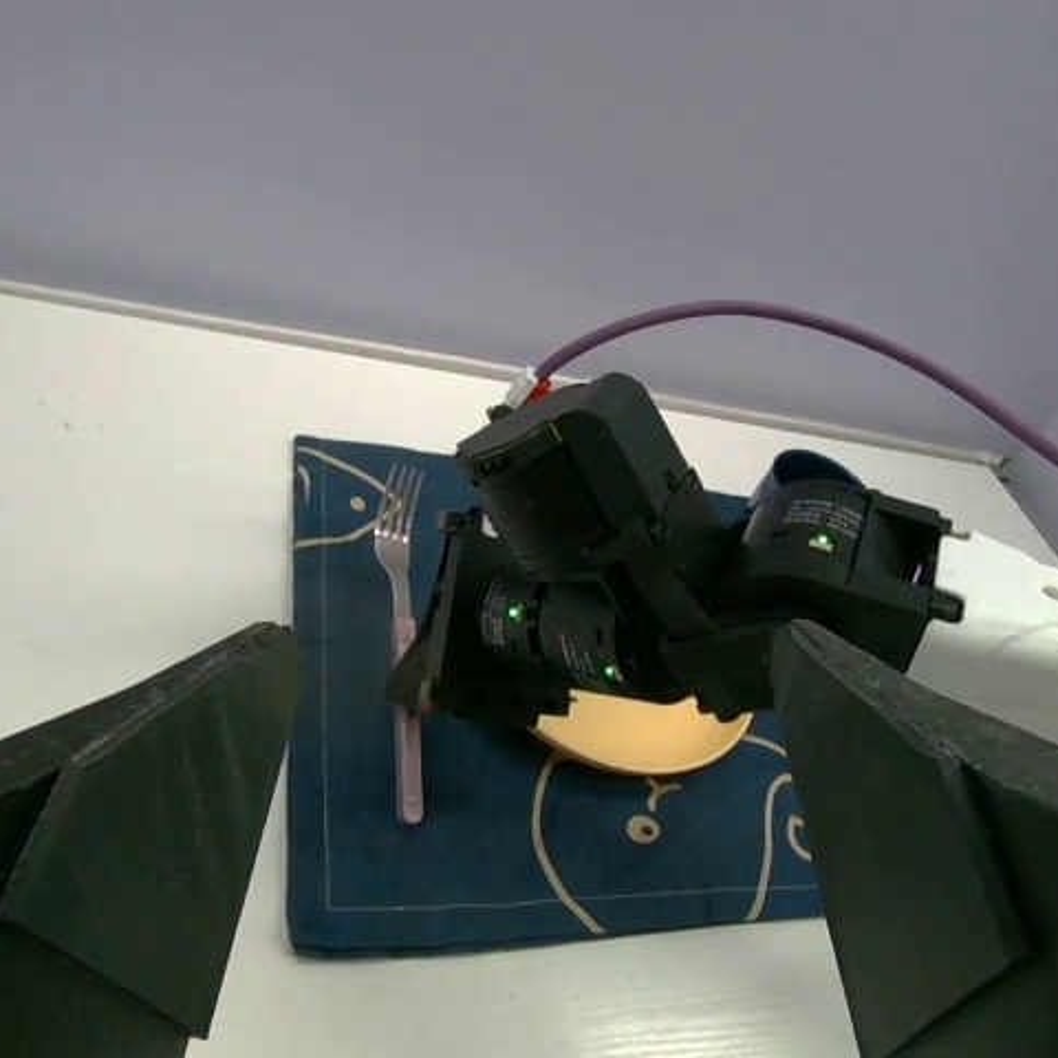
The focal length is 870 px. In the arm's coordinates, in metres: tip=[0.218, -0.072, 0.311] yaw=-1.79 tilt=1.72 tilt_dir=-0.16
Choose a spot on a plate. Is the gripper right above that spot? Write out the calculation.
Plate: at (629, 737)
Spot straight below the gripper: below the image
Error right in the image ≈ 0.147 m
Error up in the image ≈ 0.212 m
Image right, in the arm's axes = (cos(yaw), sin(yaw)) = (cos(-1.79), sin(-1.79)) = (-0.217, -0.976)
Image up, in the arm's axes = (-sin(yaw), cos(yaw)) = (0.976, -0.217)
Move = error right · image right + error up · image up = 0.147 · (-0.217, -0.976) + 0.212 · (0.976, -0.217) = (0.175, -0.189) m
Target = tip + move = (0.218, -0.072) + (0.175, -0.189) = (0.393, -0.261) m
Distance to move = √(0.175² + (-0.189)²) = 0.258 m
Lined up (within 0.02 m)? 0.258 ≥ 0.02, so no
